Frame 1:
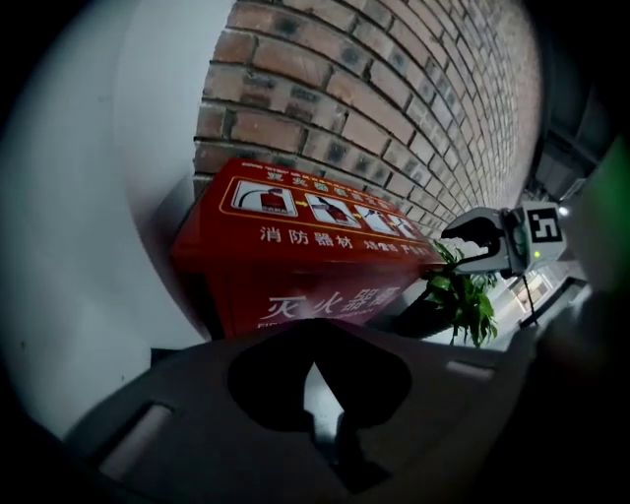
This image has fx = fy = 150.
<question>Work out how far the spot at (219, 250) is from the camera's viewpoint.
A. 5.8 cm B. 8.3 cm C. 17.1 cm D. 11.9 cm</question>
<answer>B. 8.3 cm</answer>
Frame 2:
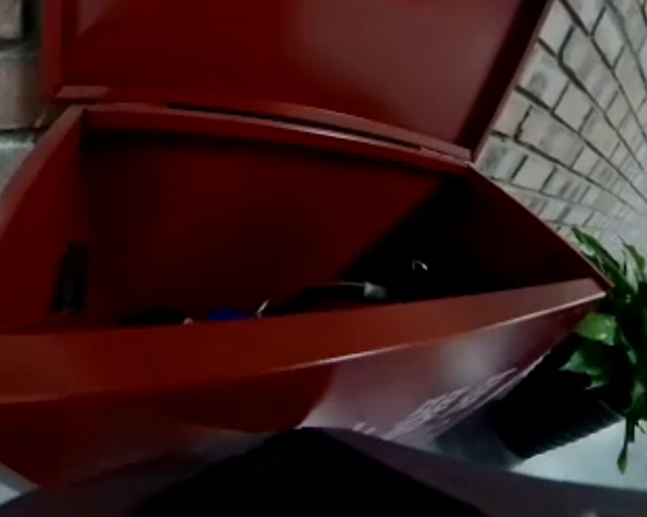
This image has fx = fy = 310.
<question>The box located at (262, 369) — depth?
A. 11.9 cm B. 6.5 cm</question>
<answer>B. 6.5 cm</answer>
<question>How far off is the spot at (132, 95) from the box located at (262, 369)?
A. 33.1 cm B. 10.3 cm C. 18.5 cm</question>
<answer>C. 18.5 cm</answer>
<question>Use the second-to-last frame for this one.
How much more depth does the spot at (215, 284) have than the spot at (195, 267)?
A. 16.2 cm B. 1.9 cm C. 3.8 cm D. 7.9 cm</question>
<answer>C. 3.8 cm</answer>
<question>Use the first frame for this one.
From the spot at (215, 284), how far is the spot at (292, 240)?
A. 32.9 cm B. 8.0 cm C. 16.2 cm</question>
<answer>B. 8.0 cm</answer>
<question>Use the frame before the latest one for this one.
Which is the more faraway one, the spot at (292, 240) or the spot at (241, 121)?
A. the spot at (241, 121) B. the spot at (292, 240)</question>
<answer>A. the spot at (241, 121)</answer>
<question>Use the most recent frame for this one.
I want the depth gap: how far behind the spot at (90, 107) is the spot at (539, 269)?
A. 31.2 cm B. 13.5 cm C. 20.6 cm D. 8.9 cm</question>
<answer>D. 8.9 cm</answer>
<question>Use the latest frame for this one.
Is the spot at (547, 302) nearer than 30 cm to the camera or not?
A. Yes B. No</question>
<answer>A. Yes</answer>
